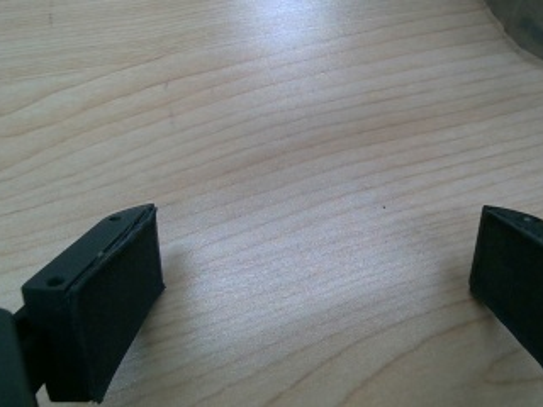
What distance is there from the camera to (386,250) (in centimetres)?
10.3

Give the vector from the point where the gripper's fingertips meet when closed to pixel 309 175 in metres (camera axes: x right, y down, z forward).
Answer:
(-0.001, -0.016, 0.002)

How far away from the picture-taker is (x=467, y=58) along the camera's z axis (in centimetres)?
13.8

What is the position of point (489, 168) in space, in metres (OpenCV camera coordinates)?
(0.070, -0.011, 0.115)

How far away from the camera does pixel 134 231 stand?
0.258 feet

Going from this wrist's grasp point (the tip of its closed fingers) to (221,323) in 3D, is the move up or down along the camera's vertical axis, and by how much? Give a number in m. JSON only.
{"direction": "down", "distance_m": 0.023}

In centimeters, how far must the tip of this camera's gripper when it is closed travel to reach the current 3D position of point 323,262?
1.4

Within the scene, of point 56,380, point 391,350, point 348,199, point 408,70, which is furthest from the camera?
point 408,70

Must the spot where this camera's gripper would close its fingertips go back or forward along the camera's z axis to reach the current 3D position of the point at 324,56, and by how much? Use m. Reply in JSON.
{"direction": "forward", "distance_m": 0.027}

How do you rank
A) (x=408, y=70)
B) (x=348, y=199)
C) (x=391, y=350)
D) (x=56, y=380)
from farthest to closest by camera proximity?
(x=408, y=70), (x=348, y=199), (x=391, y=350), (x=56, y=380)

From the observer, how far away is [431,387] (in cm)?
8.7

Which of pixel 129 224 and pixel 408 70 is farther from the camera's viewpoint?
pixel 408 70

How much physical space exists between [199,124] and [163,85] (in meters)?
0.02

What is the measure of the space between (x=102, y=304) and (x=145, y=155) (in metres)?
0.07

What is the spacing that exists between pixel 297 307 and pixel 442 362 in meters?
0.04

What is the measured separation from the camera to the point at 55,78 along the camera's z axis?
138mm

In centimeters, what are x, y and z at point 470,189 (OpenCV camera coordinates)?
(6.2, -0.4, 11.2)

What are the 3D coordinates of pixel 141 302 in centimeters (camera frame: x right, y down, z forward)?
(-2.8, 2.2, 8.1)

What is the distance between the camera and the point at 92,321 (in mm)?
64

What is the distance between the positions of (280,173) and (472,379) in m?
0.07

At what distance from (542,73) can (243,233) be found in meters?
0.13

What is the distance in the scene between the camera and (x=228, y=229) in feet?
0.35

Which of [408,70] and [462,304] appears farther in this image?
[408,70]

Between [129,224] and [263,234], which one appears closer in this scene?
[129,224]

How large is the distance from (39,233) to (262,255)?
6.5 centimetres

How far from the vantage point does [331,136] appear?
0.12 m

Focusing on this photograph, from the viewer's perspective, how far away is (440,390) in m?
0.09
